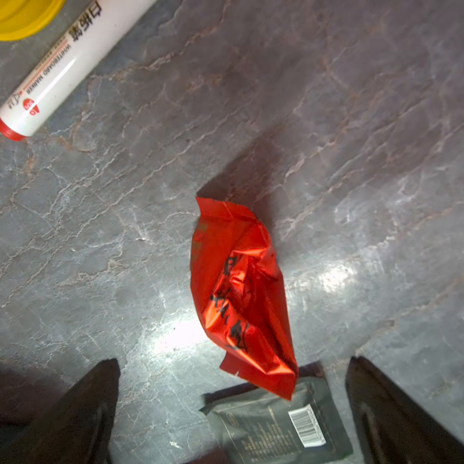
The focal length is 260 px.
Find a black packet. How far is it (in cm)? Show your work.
Location: (280, 426)
Edge pixels: (219, 444), (338, 413)
Size in pixels = sqrt((338 - 219)^2 + (444 - 413)^2) = 123 px
Real size: about 9.1 cm
Distance = focal length * real size / size in pixels = 260 * 9.1 / 123 = 19.2 cm
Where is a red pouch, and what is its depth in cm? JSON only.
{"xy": [239, 290], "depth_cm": 12.2}
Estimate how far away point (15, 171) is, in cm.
15.5
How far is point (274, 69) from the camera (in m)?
0.128
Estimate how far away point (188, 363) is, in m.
0.183
